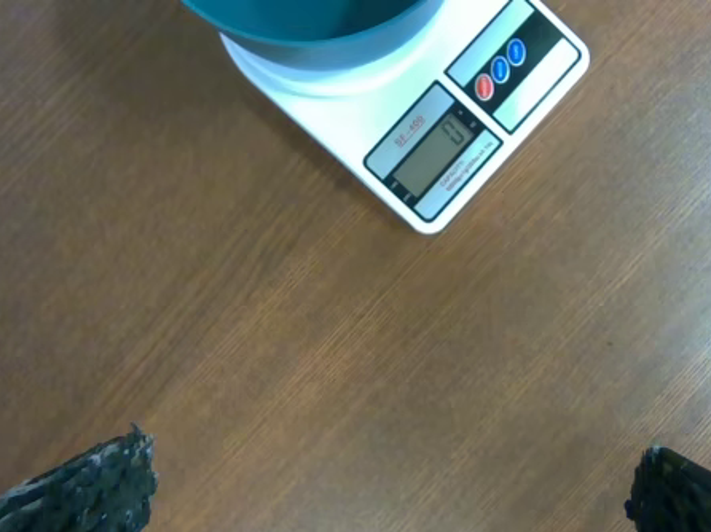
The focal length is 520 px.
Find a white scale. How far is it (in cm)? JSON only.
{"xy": [423, 117], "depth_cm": 30.9}
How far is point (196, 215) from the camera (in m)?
0.332
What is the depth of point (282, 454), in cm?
32.1
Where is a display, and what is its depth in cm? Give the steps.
Location: (451, 136)
Edge pixels: (405, 186), (462, 124)
Size in the image = sqrt((462 - 405)**2 + (186 - 124)**2) = 84 px
True size ~ 5.1 cm
Distance from the camera = focal length * true size / size in the image = 520 * 5.1 / 84 = 31.6 cm
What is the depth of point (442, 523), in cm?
31.5
